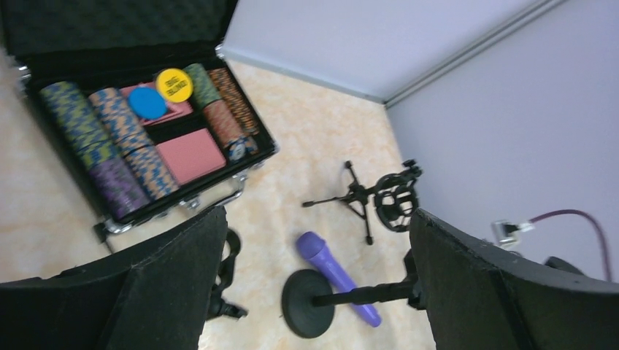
In this picture, how far from the camera is the poker chip case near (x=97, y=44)? Tell me briefly.
I'd estimate 40.3 centimeters.
To get my fingers lined up with the poker chip case, which way and how far do I move sideways? Tell me briefly.
Roughly 28.2 centimeters to the left.
Along the gripper's pointing direction, would the purple microphone lie beyond a 40 centimeters advance? (yes/no)
No
